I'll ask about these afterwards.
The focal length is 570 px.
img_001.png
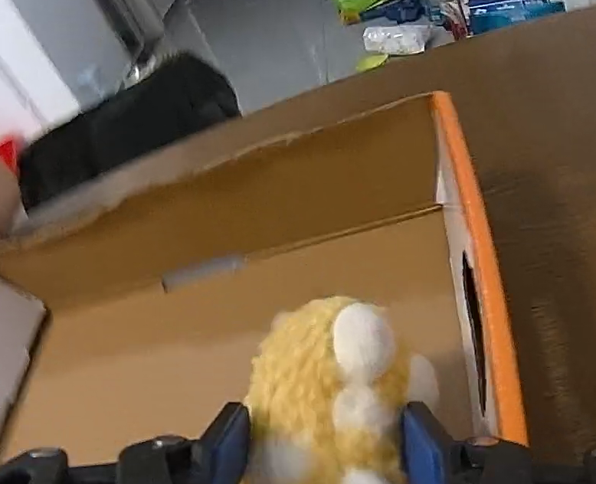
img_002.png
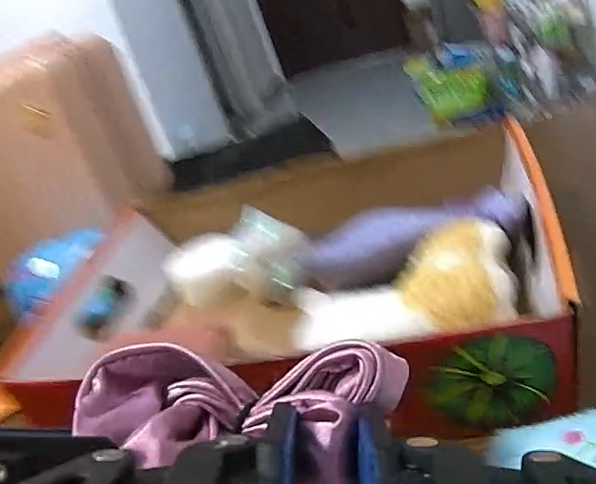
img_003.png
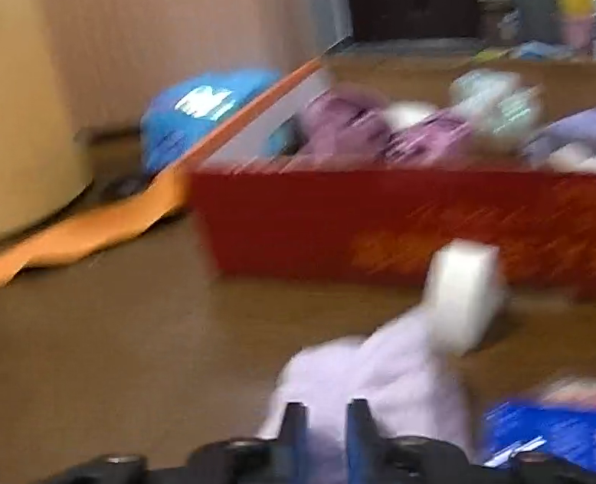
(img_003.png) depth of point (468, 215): 9.6 inches
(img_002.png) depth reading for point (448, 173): 16.3 inches
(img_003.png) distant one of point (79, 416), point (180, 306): Point (180, 306)
